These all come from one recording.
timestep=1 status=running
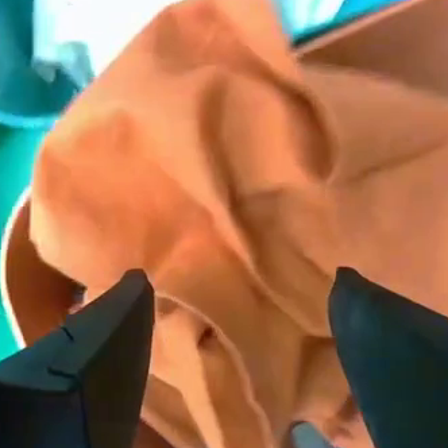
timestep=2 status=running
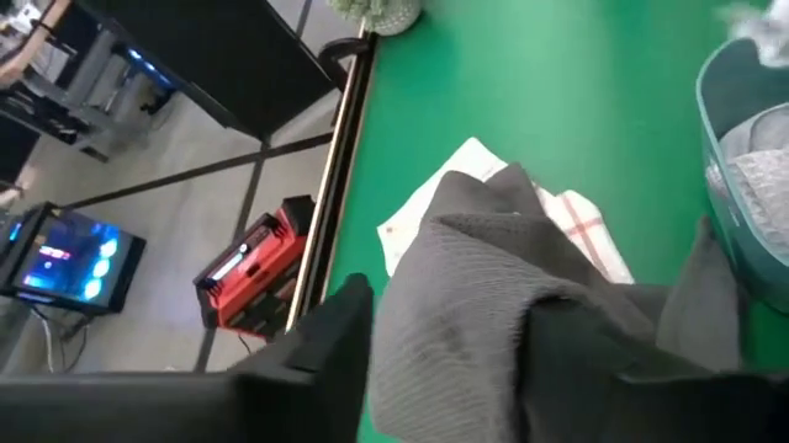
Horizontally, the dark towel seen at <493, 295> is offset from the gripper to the right.
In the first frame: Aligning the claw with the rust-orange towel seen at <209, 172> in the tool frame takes 7 mm to the left and 21 mm up.
